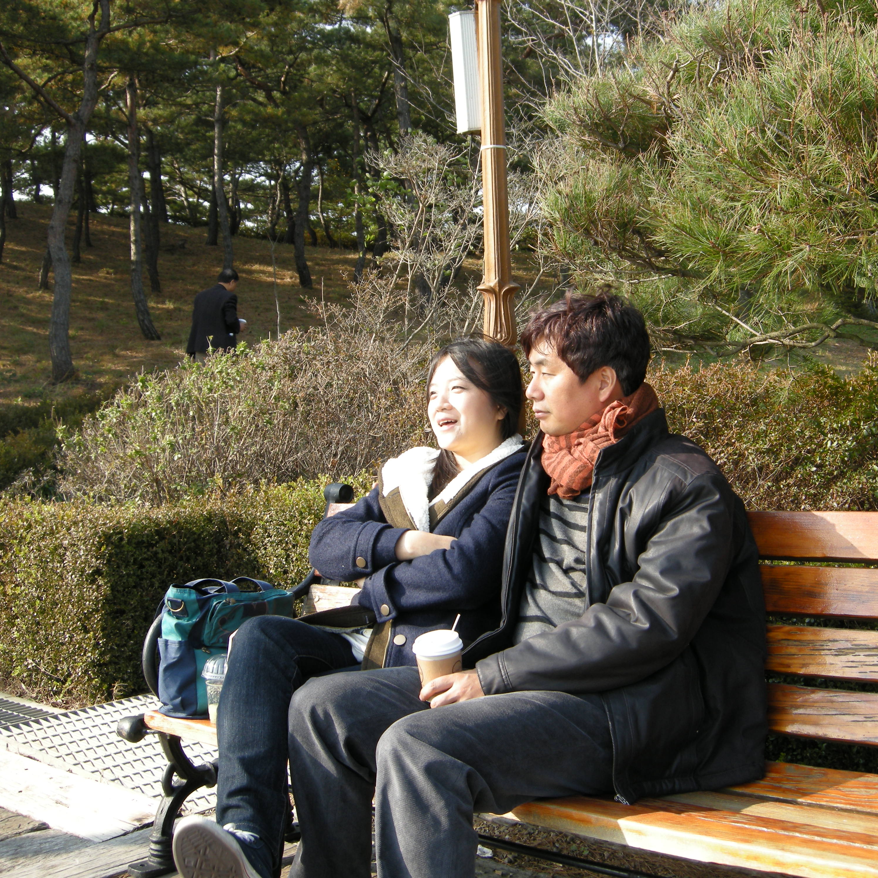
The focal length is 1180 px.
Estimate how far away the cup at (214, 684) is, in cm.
265.0
